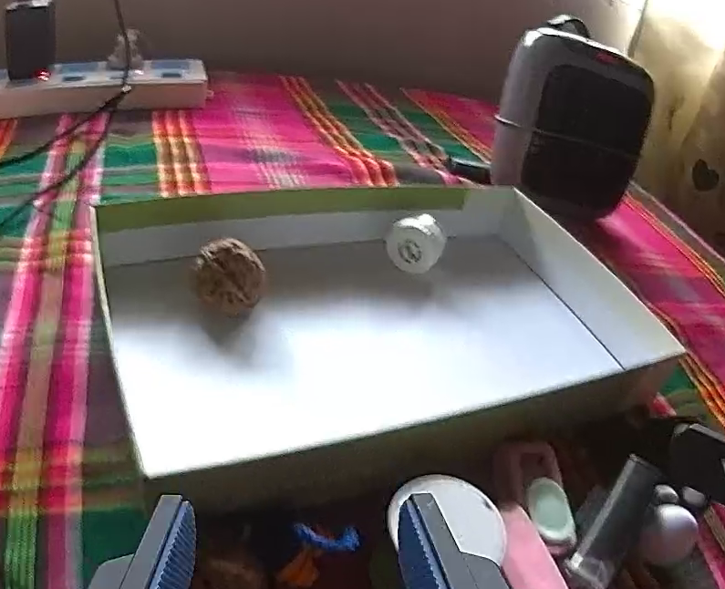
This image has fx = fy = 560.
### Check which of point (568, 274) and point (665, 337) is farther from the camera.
Point (568, 274) sits farther back.

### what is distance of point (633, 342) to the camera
Close to 26.3 centimetres.

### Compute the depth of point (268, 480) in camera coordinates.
Somewhere near 15.1 centimetres.

